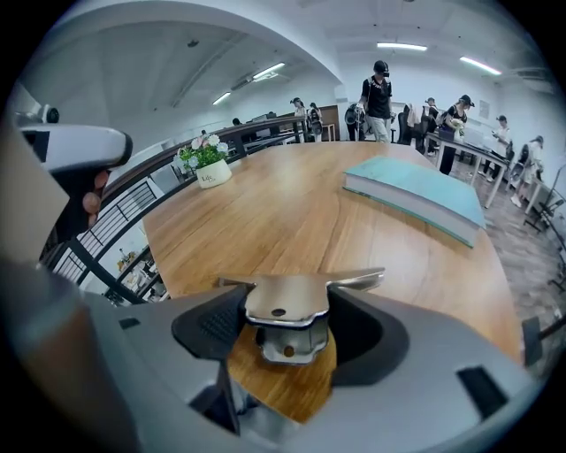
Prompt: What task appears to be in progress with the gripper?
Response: Possibly manipulating objects on a tabletop.

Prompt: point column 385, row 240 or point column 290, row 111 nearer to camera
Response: Point column 385, row 240

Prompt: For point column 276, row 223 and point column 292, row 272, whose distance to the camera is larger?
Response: Point column 276, row 223

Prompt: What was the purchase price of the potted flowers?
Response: The photo cannot show that.

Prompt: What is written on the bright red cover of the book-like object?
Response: The cover is light blue-green, not red.

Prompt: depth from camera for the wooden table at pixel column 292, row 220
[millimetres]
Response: 207 millimetres

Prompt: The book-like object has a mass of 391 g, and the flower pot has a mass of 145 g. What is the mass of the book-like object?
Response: 391 g

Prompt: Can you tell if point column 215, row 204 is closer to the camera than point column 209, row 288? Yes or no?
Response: No

